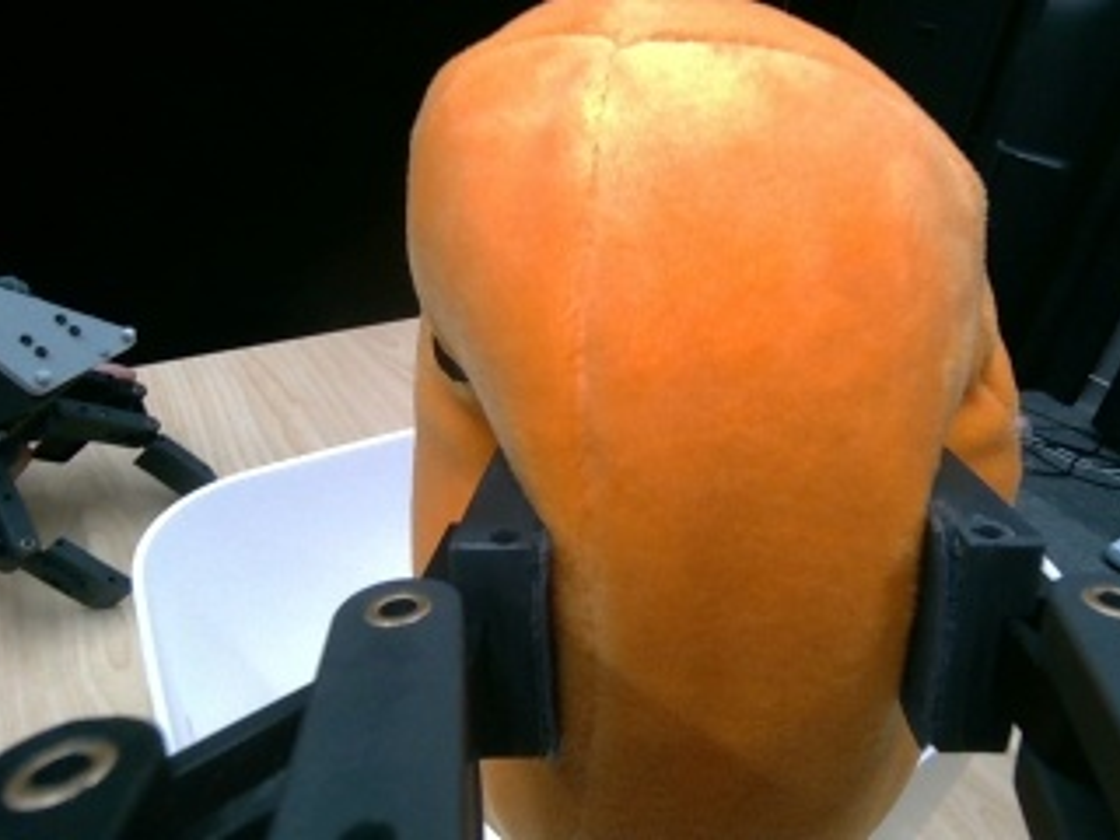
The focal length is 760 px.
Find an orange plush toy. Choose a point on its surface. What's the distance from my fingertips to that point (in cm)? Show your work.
Where the fingertips would meet: pixel (709, 478), depth ~ 11.2 cm
Orange plush toy: pixel (698, 204), depth ~ 6.8 cm
Ahead = object depth - fingertip depth = 6.8 - 11.2 = -4.4 cm
Right of the fingertips ~ -0.5 cm
Down from the fingertips ~ -2.8 cm
Straight-line distance = sqrt(ahead**2 + right**2 + down**2) = sqrt((-4.4)**2 + (-0.5)**2 + (-2.8)**2) = 5.2 cm
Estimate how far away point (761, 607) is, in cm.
7.5
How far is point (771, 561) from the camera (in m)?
0.07
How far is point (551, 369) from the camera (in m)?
0.07
